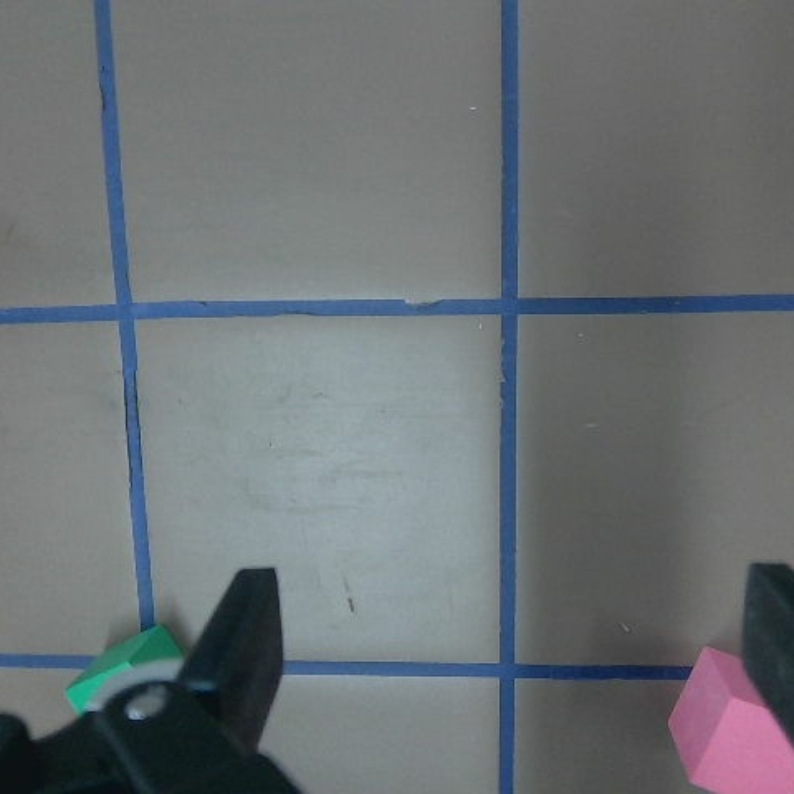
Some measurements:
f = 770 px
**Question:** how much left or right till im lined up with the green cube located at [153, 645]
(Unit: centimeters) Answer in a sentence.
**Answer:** Taken left-right from the claw, the green cube located at [153, 645] is located 21.4 cm left.

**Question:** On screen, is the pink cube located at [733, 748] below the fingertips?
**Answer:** Yes.

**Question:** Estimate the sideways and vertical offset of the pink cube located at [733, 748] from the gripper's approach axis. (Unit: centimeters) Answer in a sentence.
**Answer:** The in-plane displacement from the gripper axis to the pink cube located at [733, 748] amounts to 14.2 cm right and 21.7 cm down.

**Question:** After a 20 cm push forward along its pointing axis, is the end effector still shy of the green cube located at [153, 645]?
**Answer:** Yes.

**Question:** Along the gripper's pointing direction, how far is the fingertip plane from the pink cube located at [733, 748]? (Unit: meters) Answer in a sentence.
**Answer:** The forward distance from the fingertips along the gripper's axis to the pink cube located at [733, 748] is 0.245 m.

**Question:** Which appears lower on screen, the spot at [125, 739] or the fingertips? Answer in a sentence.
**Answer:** In the camera image, the spot at [125, 739] appears lower than the fingertips.

